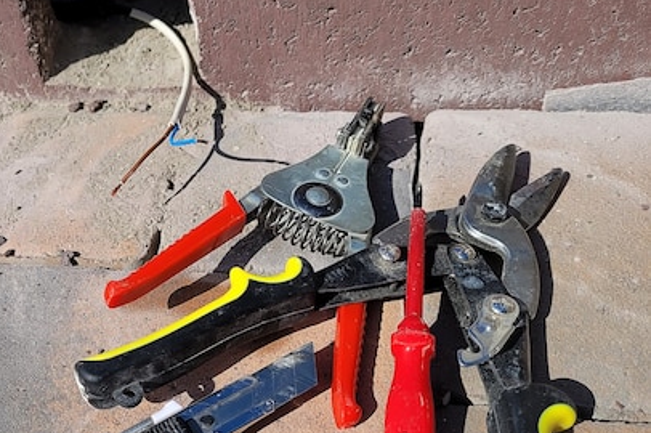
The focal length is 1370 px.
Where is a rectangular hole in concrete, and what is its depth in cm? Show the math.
Location: (106, 29)
Opposite edges: (24, 21), (196, 37)
Apparent span = sqrt((196 - 24)**2 + (37 - 21)**2) = 173 px
True span ~ 9.7 cm
Distance = focal length * true span / apparent span = 1370 * 9.7 / 173 = 76.8 cm
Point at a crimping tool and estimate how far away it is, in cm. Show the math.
Location: (300, 222)
Opposite edges: (108, 305), (380, 122)
Apparent span = sqrt((380 - 108)**2 + (305 - 122)**2) = 328 px
True span ~ 15.1 cm
Distance = focal length * true span / apparent span = 1370 * 15.1 / 328 = 63.1 cm
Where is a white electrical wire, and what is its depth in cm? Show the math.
Location: (180, 98)
Opposite edges: (114, 194), (170, 28)
Apparent span = sqrt((170 - 114)**2 + (194 - 28)**2) = 175 px
True span ~ 9.4 cm
Distance = focal length * true span / apparent span = 1370 * 9.4 / 175 = 73.6 cm
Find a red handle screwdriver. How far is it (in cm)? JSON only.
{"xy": [411, 414], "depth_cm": 54.7}
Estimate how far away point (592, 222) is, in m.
0.632
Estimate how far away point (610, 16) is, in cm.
65.9
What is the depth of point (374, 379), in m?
0.599
